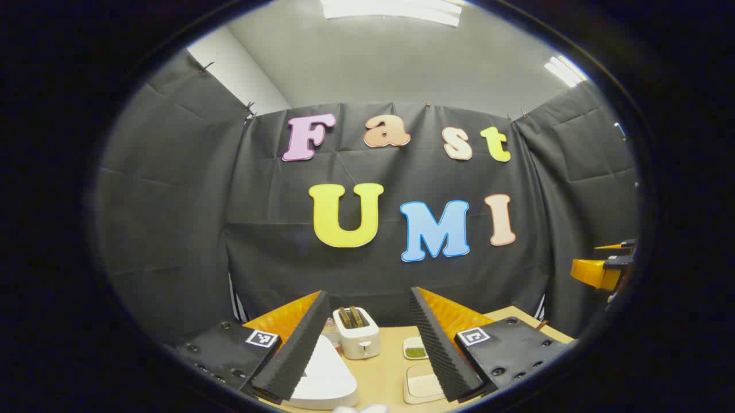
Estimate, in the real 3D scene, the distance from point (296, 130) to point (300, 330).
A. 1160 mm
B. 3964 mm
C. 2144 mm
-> A.
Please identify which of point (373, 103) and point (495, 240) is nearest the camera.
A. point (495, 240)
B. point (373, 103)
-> A.
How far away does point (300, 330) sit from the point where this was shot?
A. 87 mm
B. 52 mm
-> A.
